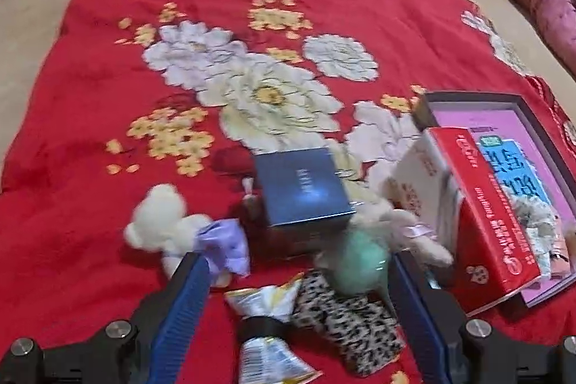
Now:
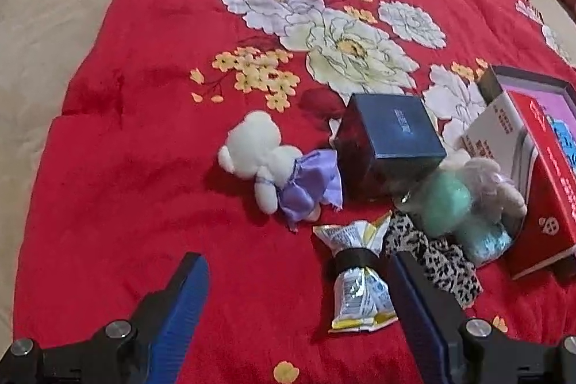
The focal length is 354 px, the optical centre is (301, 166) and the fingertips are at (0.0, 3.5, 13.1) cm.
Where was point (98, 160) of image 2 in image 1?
[31, 236]
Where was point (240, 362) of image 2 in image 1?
out of view
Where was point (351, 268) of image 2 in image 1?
[253, 338]
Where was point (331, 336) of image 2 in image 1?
out of view
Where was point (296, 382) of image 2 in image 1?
out of view
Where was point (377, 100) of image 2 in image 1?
[283, 159]
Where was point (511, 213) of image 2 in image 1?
[434, 264]
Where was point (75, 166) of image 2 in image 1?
[12, 243]
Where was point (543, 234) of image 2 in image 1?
[473, 282]
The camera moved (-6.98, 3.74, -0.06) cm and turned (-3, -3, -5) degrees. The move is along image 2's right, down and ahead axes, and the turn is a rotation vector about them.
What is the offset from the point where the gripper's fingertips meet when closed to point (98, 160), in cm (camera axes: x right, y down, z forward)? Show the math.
In image 1: (31, 236)
Lens distortion: too large to triangulate
Depth by eye ≈ 27.2 cm
Right of the camera ≈ -17.7 cm
Down from the camera ≈ -0.6 cm
Offset = (right, down, depth) - fingertips = (-17.7, -0.6, 27.2) - (0.0, 3.5, 13.1) = (-17.7, -4.1, 14.1) cm
Is that point where the fingertips would close? no
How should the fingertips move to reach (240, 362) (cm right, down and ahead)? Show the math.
In image 1: out of view, so can't triangulate
Depth by eye ≈ 21.8 cm
Right of the camera ≈ -4.3 cm
Down from the camera ≈ 13.7 cm
Offset = (right, down, depth) - fingertips = (-4.3, 13.7, 21.8) - (0.0, 3.5, 13.1) = (-4.3, 10.2, 8.7) cm
Is that point where the fingertips would close? no
